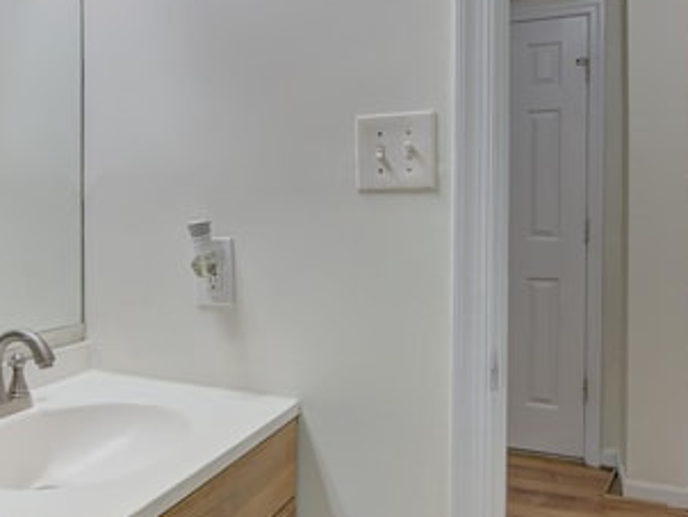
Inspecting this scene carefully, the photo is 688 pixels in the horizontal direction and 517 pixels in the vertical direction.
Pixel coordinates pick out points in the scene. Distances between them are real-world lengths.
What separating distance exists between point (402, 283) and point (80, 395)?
2.10 feet

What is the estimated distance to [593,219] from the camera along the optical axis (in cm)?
344

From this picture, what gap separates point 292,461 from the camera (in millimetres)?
1350

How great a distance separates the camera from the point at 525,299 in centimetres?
357

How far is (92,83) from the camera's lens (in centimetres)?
148

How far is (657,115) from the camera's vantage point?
3.07 metres

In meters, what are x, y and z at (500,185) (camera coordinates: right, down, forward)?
(0.24, -0.12, 1.25)

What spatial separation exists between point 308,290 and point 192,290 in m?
0.24

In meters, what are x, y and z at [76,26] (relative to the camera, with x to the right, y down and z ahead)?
(-0.58, -0.51, 1.47)

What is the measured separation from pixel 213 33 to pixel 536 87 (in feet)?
7.85

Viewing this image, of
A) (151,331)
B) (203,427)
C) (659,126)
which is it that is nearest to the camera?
(203,427)

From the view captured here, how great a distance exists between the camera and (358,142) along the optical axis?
1.31 meters

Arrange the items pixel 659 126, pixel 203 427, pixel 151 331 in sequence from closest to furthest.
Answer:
1. pixel 203 427
2. pixel 151 331
3. pixel 659 126

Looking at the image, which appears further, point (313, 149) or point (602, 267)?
point (602, 267)

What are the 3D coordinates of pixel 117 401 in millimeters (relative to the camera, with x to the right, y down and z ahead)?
(-423, 268, 1303)

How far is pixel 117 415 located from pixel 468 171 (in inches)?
29.6

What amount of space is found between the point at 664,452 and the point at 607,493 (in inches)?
11.0

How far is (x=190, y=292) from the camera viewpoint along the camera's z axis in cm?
143

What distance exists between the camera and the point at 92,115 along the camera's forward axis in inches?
58.5

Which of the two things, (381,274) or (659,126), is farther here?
(659,126)

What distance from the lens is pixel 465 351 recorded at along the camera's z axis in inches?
49.2

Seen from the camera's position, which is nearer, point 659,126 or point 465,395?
point 465,395

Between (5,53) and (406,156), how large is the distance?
0.82m
